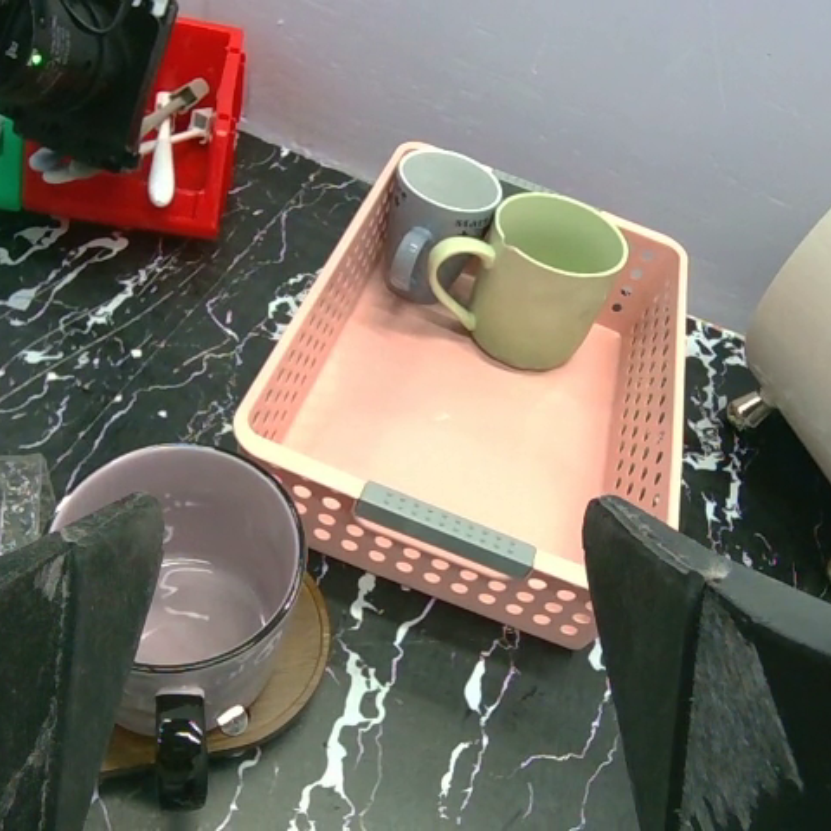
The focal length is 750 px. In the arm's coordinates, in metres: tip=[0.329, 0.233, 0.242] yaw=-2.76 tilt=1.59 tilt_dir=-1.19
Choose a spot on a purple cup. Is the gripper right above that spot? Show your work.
Purple cup: pixel (231, 575)
Spot straight below the gripper: (279, 811)
Gap right in the image ≈ -0.032 m
Gap up in the image ≈ 0.080 m
Image right, in the arm's axes = (cos(yaw), sin(yaw)) = (cos(-2.76), sin(-2.76)) = (-0.928, -0.372)
Image up, in the arm's axes = (-sin(yaw), cos(yaw)) = (0.372, -0.928)
Move = gap right · image right + gap up · image up = -0.032 · (-0.928, -0.372) + 0.080 · (0.372, -0.928) = (0.059, -0.062) m
New position = tip + move = (0.329, 0.233) + (0.059, -0.062) = (0.388, 0.171) m
Length of the move = √(0.059² + (-0.062)²) = 0.086 m
Lined up (within 0.02 m)? 0.086 ≥ 0.02, so no
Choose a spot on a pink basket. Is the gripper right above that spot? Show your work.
Pink basket: pixel (440, 454)
Spot straight below the gripper: (279, 811)
Gap right in the image ≈ 0.077 m
Gap up in the image ≈ 0.198 m
Image right, in the arm's axes = (cos(yaw), sin(yaw)) = (cos(-2.76), sin(-2.76)) = (-0.928, -0.372)
Image up, in the arm's axes = (-sin(yaw), cos(yaw)) = (0.372, -0.928)
Move = gap right · image right + gap up · image up = 0.077 · (-0.928, -0.372) + 0.198 · (0.372, -0.928) = (0.002, -0.212) m
New position = tip + move = (0.329, 0.233) + (0.002, -0.212) = (0.331, 0.021) m
Length of the move = √(0.002² + (-0.212)²) = 0.212 m
Lined up (within 0.02 m)? 0.212 ≥ 0.02, so no
